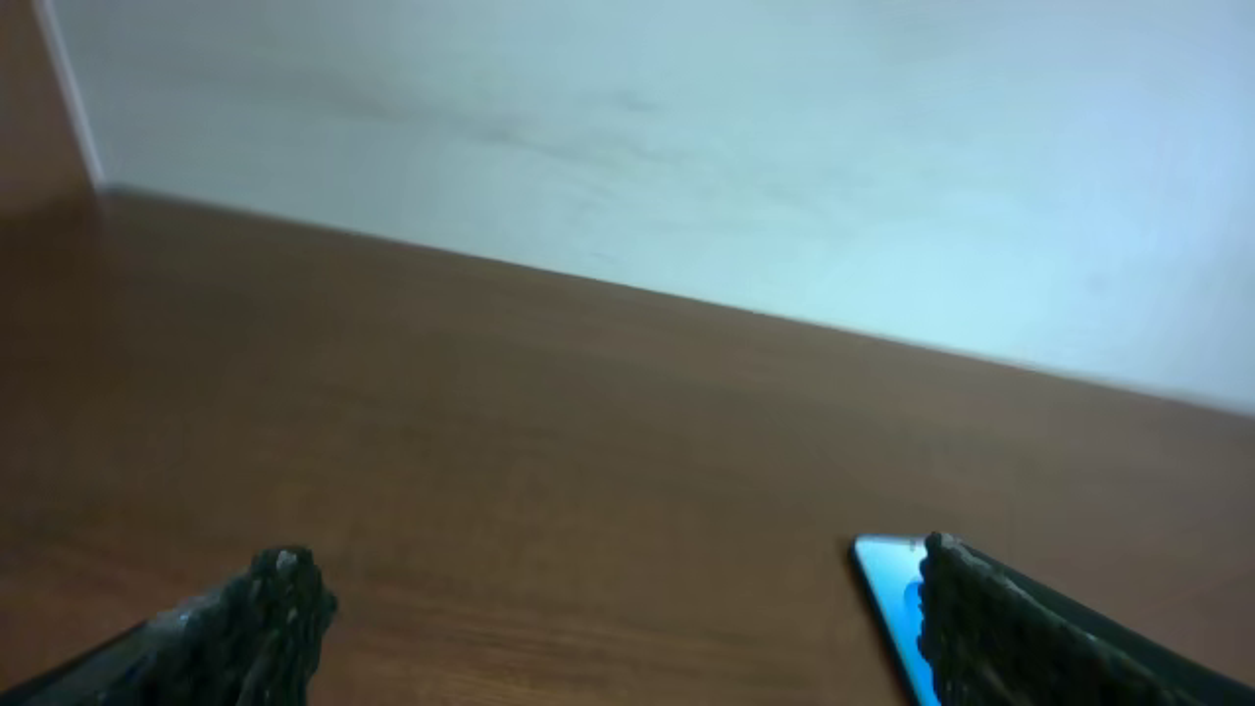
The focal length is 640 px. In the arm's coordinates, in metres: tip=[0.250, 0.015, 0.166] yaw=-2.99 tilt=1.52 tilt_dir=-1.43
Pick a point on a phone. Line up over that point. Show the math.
Phone: pixel (887, 555)
Spot straight below the gripper: below the image
Error right in the image ≈ 0.176 m
Error up in the image ≈ 0.185 m
Image right, in the arm's axes = (cos(yaw), sin(yaw)) = (cos(-2.99), sin(-2.99)) = (-0.989, -0.151)
Image up, in the arm's axes = (-sin(yaw), cos(yaw)) = (0.151, -0.989)
Move = error right × image right + error up × image up = 0.176 × (-0.989, -0.151) + 0.185 × (0.151, -0.989) = (-0.146, -0.210) m
Target = tip + move = (0.250, 0.015) + (-0.146, -0.210) = (0.104, -0.195) m
Distance to move = √((-0.146)² + (-0.210)²) = 0.256 m
Already lined up (within 0.02 m)? 0.256 ≥ 0.02, so no
